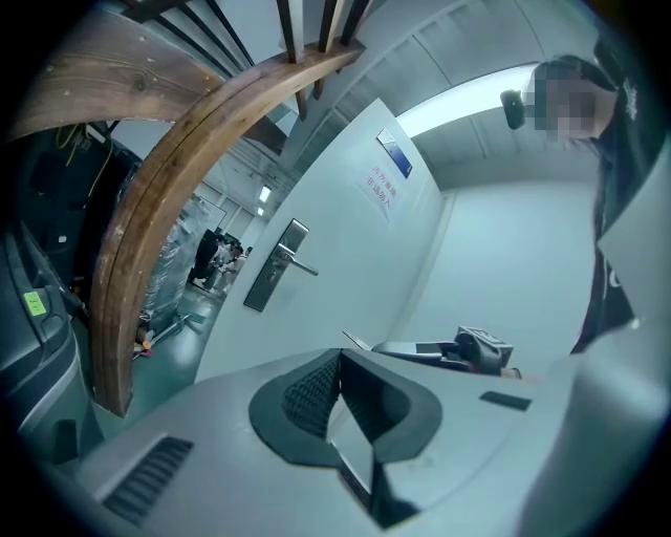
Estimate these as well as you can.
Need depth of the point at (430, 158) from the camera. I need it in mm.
approx. 1307mm
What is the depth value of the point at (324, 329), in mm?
approx. 677mm
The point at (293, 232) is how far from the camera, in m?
approx. 0.541m
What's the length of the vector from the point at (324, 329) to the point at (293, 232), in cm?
approx. 43.5cm
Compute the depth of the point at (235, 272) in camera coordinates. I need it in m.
approx. 3.353m
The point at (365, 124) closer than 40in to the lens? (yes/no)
yes
